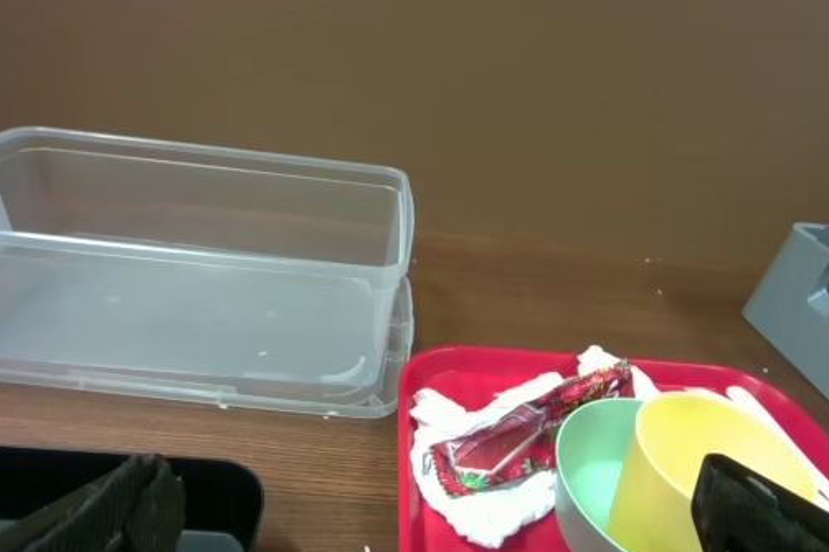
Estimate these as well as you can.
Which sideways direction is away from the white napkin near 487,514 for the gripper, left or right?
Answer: Left
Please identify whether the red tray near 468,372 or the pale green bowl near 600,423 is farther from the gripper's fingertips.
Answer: The red tray
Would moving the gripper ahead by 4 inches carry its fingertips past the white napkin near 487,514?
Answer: No
